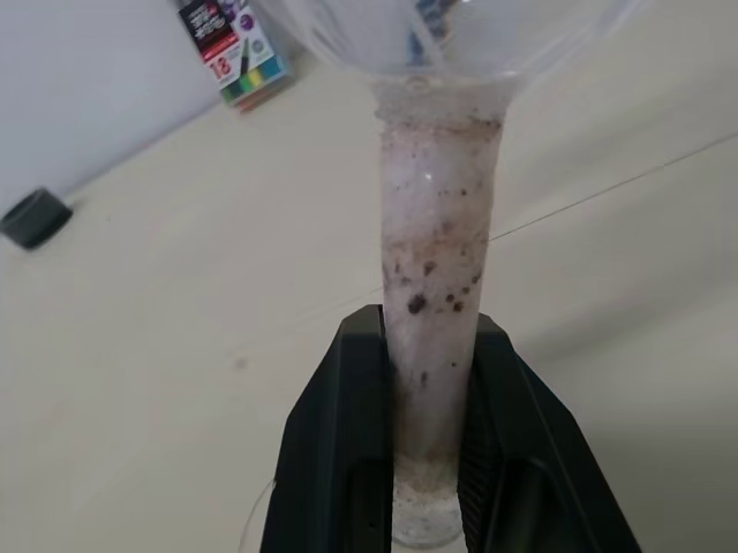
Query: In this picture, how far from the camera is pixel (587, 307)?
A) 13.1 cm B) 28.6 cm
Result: A) 13.1 cm
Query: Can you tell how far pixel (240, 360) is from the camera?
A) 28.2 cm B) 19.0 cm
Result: B) 19.0 cm
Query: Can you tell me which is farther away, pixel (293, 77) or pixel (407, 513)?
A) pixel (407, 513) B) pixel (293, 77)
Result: B) pixel (293, 77)
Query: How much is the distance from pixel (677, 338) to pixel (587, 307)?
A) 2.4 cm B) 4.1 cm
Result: A) 2.4 cm
